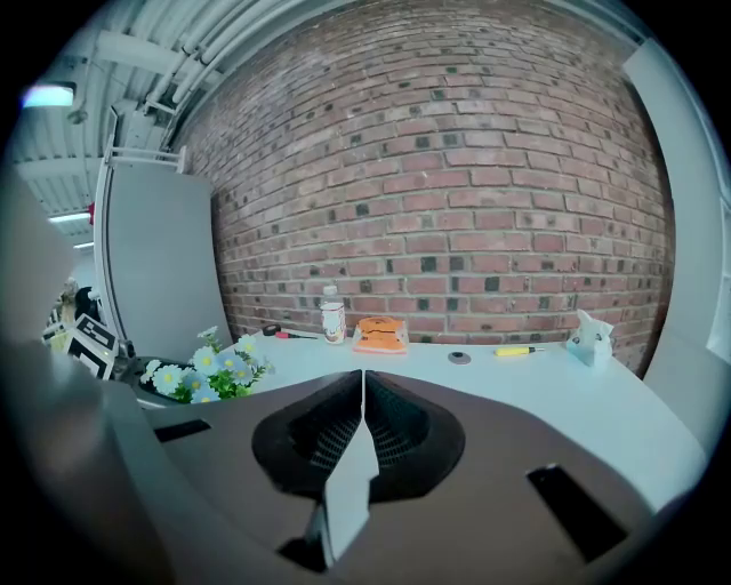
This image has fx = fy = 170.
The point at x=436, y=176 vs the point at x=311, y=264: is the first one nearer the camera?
yes
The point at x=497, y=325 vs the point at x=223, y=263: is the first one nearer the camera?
yes
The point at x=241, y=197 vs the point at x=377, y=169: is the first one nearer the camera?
no
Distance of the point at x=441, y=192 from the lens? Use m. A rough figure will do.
around 0.40 m
